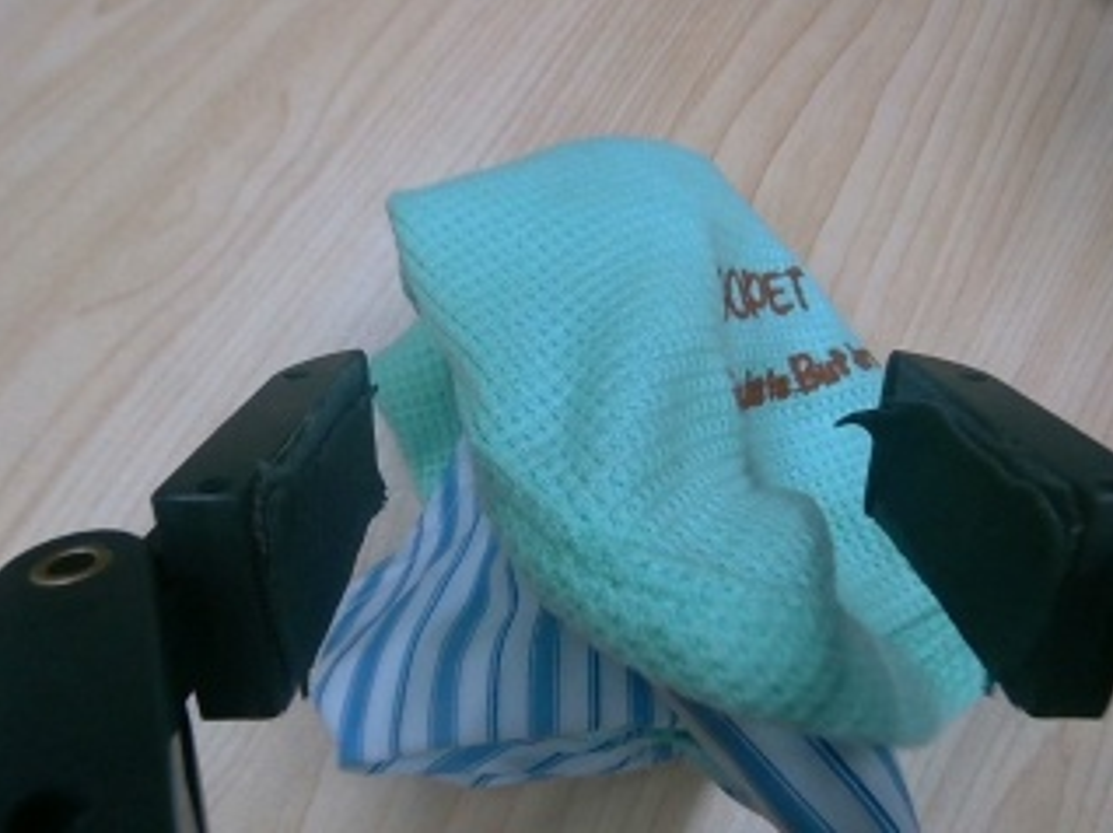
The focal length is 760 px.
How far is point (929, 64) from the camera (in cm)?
20.9
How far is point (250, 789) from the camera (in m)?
0.148
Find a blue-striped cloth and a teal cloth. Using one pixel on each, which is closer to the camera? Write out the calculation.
Blue-striped cloth: pixel (470, 698), depth ≈ 12.2 cm
Teal cloth: pixel (638, 362), depth ≈ 9.9 cm
Comparison: 9.9 < 12.2
Closer to the camera: teal cloth
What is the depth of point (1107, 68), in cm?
20.9
